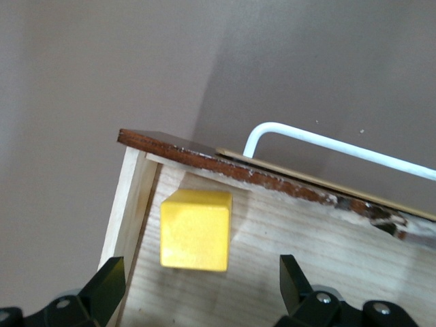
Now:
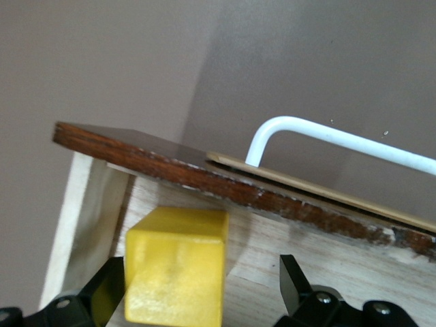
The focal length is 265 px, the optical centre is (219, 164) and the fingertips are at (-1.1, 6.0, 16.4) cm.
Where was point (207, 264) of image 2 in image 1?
[217, 224]
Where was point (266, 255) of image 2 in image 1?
[260, 224]
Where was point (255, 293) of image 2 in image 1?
[252, 254]
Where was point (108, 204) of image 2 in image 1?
[143, 187]
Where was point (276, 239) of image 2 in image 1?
[268, 212]
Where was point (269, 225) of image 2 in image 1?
[262, 202]
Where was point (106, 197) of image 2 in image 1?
[143, 181]
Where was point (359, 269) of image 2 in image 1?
[329, 235]
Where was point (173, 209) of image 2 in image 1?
[190, 190]
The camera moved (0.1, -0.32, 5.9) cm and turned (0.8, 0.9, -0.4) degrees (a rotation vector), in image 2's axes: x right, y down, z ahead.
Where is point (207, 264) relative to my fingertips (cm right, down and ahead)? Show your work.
Match in image 1: (217, 224)
Lens distortion: small
Corrected for the turn = (217, 224) rotated by (-0.8, -0.9, 0.4) degrees = (212, 228)
Parallax in y = 228 − 264 = -36 px
Pixels from centre = 228 − 164 = 64 px
Depth = (focal length × move down − pixels from centre × move ahead) / parallax = (265 × (-0.32) − 64 × 5.9) / (-36) = (-84.8 − 377.6) / (-36) = -462.4 / (-36) = 12.8 cm
Right of the camera = (x − centre x) × depth / focal length = (207 − 219) × 12.8 / 265 = -0.6 cm
Down from the camera = (y − centre y) × depth / focal length = (264 − 164) × 12.8 / 265 = 4.8 cm
Offset = (right, down, depth) − fingertips = (-0.6, 4.8, 12.8) − (-1.1, 6.0, 16.4) = (0.5, -1.2, -3.6) cm
Between the fingers? maybe
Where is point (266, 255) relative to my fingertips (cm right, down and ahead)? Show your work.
Match in image 1: (260, 224)
Lens distortion: small
Corrected for the turn = (260, 224) rotated by (-0.8, -0.9, 0.4) degrees = (255, 228)
Parallax in y = 228 − 255 = -27 px
Pixels from centre = 228 − 164 = 64 px
Depth = (focal length × move down − pixels from centre × move ahead) / parallax = (265 × (-0.32) − 64 × 5.9) / (-27) = (-84.8 − 377.6) / (-27) = -462.4 / (-27) = 17.1 cm
Right of the camera = (x − centre x) × depth / focal length = (266 − 219) × 17.1 / 265 = 3.0 cm
Down from the camera = (y − centre y) × depth / focal length = (255 − 164) × 17.1 / 265 = 5.9 cm
Offset = (right, down, depth) − fingertips = (3.0, 5.9, 17.1) − (-1.1, 6.0, 16.4) = (4.1, -0.1, 0.7) cm
Between the fingers? maybe
